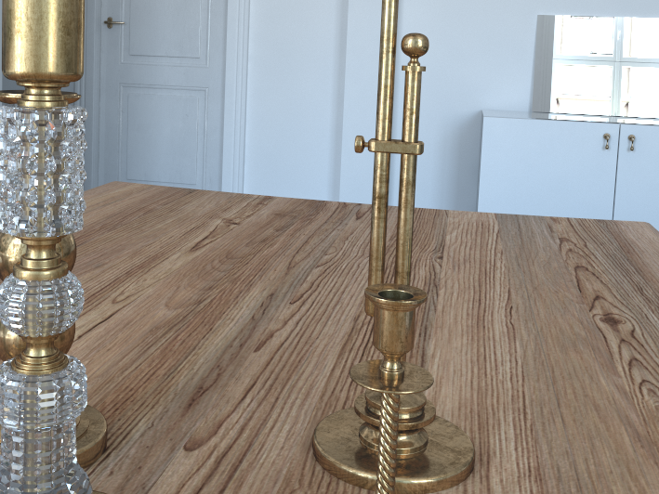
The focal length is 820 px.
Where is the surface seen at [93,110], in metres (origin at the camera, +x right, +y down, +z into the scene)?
(-1.38, -0.79, 4.67)

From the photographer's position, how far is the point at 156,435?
1.99 ft

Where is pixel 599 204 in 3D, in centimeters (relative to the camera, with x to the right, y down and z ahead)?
(123, -20, 380)

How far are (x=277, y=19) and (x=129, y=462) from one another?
13.4 ft

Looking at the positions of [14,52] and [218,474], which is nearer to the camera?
[14,52]

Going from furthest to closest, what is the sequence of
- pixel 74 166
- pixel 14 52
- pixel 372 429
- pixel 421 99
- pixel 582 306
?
pixel 421 99
pixel 582 306
pixel 372 429
pixel 74 166
pixel 14 52

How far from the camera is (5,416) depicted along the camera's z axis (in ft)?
1.31

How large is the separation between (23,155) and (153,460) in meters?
0.27

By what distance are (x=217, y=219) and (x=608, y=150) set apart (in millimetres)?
2829

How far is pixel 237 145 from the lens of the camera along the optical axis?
180 inches

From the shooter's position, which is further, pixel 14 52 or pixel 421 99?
pixel 421 99

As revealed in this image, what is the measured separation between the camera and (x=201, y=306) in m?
0.90

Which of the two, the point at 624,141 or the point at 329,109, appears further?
the point at 329,109

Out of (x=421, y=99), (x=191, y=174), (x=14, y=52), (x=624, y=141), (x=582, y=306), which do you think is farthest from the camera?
(x=191, y=174)

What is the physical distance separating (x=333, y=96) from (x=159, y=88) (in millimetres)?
1042

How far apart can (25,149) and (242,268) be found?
0.69 m

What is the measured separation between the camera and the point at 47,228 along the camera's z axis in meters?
0.38

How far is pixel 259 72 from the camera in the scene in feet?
14.7

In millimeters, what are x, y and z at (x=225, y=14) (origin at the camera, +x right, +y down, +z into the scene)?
(-589, -1316, 4502)

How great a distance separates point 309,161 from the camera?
4.56m

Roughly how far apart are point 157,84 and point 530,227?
3636 millimetres

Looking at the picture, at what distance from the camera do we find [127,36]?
15.2 ft

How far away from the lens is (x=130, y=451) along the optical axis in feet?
1.92
